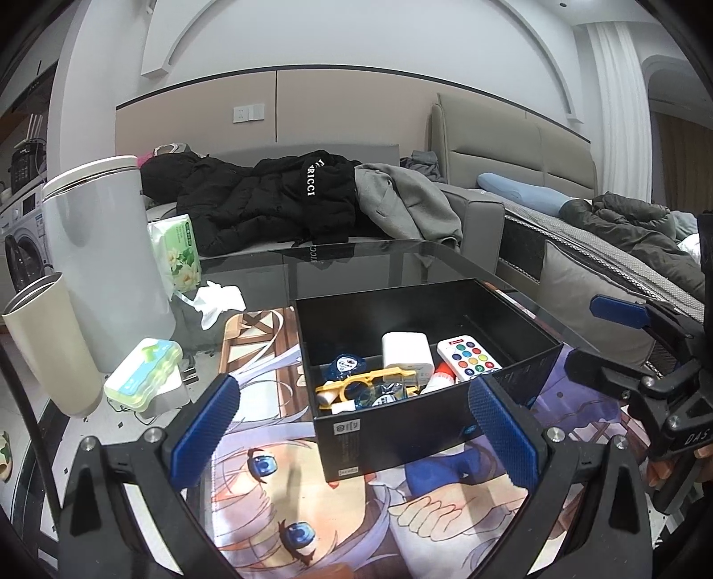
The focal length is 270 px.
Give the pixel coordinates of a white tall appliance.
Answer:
(105, 267)

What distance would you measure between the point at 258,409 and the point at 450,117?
1.64 metres

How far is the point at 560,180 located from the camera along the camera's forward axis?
1.54 meters

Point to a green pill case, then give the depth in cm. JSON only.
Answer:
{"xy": [143, 374], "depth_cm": 17.2}

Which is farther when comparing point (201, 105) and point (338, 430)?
point (201, 105)

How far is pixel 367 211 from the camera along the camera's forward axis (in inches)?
33.84

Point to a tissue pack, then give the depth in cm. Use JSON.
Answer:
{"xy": [175, 252], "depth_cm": 34.4}

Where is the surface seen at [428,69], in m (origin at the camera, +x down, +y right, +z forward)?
(-1.377, 0.448, 1.189)

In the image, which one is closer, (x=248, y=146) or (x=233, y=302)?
(x=233, y=302)

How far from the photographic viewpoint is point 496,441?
0.08m

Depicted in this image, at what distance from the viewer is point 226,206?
0.80 m

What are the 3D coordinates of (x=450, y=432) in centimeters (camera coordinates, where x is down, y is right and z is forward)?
(8.7, 6.1, 15.2)

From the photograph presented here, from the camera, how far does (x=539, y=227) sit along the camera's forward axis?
2.786 ft

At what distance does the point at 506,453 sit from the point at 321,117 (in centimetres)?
156.2

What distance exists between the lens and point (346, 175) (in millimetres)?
816

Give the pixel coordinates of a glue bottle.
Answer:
(439, 382)

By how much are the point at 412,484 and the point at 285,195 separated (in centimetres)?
90.4

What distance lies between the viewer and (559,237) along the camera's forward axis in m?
0.76

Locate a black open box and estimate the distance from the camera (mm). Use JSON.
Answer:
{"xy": [396, 439], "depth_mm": 137}

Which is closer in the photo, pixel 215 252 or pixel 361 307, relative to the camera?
pixel 361 307

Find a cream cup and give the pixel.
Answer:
[54, 346]

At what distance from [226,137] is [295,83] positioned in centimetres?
47.0

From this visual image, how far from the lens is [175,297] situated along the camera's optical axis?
355mm
